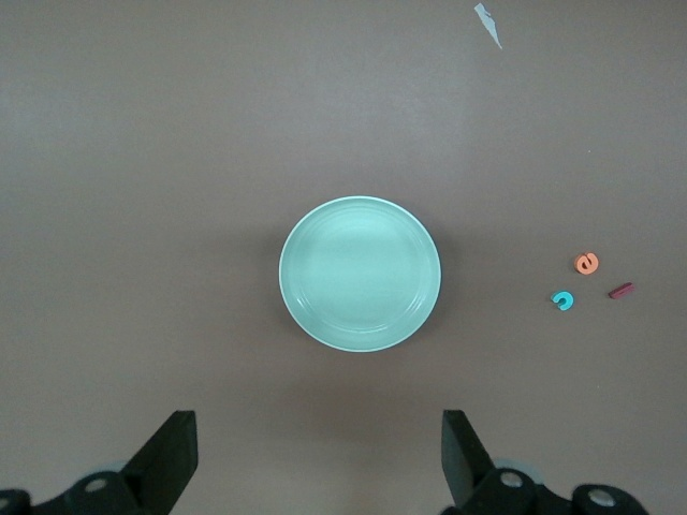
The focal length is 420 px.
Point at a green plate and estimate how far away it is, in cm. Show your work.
Pixel: (359, 263)
Opposite edges: (279, 274), (440, 274)
Span in the image = 440 - 279 = 161 px
Real span ≈ 19.7 cm
Depth = focal length * real span / span in the image = 420 * 19.7 / 161 = 51.4 cm
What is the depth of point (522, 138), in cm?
48.4
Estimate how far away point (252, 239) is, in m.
0.532
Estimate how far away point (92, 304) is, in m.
0.567
